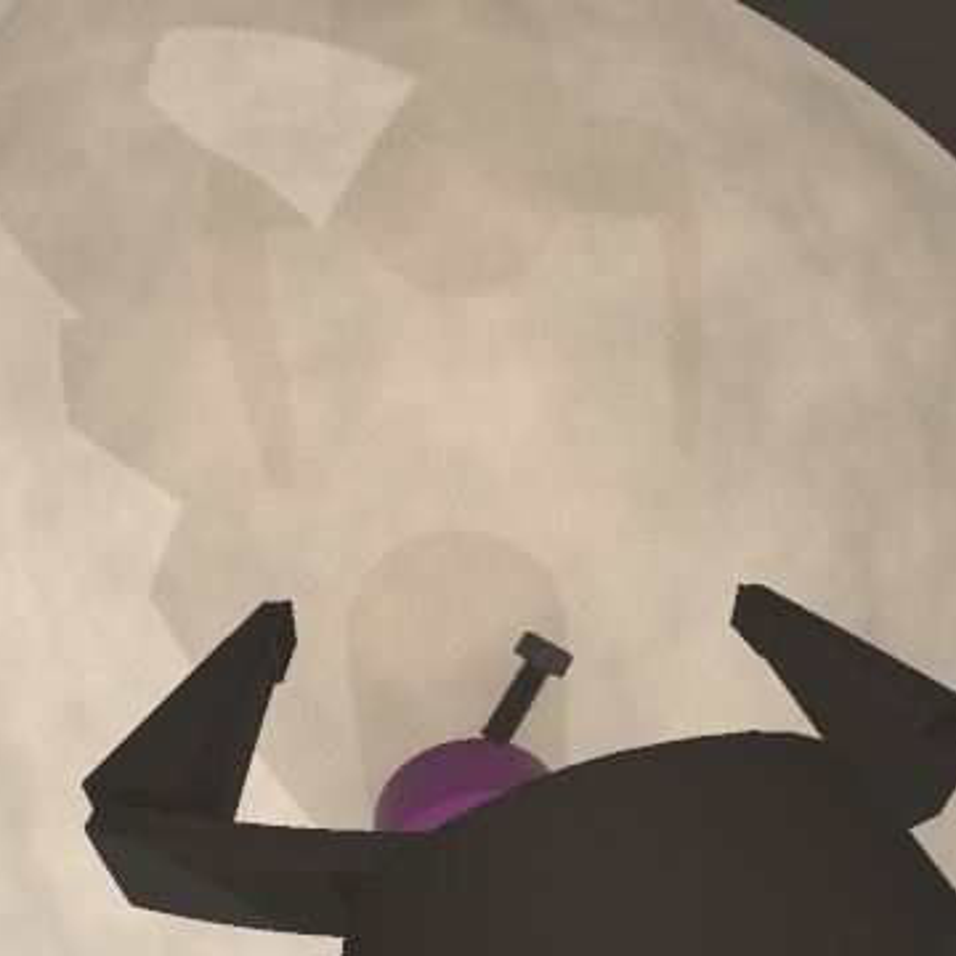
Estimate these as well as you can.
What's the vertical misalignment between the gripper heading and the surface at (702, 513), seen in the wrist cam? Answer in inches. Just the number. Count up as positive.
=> 0.4
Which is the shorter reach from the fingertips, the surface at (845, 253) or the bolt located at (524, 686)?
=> bolt located at (524, 686)
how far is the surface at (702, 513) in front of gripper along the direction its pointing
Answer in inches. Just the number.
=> 1.4
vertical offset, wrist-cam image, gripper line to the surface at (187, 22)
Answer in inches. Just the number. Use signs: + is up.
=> 7.3
